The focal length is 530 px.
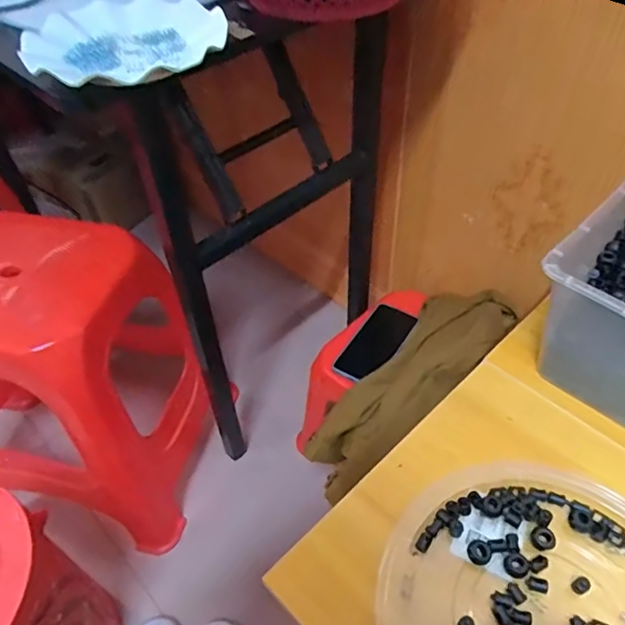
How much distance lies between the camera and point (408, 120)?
835 mm

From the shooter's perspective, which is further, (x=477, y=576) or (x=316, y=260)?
(x=316, y=260)

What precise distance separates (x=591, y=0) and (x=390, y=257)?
1.775 feet

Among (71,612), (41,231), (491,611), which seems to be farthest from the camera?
(41,231)

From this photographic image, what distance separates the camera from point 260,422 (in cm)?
106.4

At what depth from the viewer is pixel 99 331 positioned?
691 millimetres

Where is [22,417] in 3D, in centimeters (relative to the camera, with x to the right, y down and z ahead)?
(-61.7, 22.4, 111.8)

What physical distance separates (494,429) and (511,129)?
44.5 centimetres

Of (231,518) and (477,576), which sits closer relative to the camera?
(477,576)

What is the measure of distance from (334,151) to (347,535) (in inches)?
22.35

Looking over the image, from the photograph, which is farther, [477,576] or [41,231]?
[41,231]

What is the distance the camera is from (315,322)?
46.90 inches

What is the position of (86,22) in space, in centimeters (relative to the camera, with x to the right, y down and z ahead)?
(-22.6, -28.9, 52.4)

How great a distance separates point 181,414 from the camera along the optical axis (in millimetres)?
903

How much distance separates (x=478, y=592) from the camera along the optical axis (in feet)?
1.287

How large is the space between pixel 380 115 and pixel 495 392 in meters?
0.491

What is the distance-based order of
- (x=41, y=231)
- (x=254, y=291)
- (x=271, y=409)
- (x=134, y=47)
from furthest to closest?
(x=254, y=291)
(x=271, y=409)
(x=41, y=231)
(x=134, y=47)

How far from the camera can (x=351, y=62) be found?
29.02 inches

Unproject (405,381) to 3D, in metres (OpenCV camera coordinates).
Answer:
(0.125, 0.092, 0.712)

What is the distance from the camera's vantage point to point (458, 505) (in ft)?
1.419

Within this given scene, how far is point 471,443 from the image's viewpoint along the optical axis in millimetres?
482

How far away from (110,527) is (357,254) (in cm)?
62.9

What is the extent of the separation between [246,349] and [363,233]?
0.472m
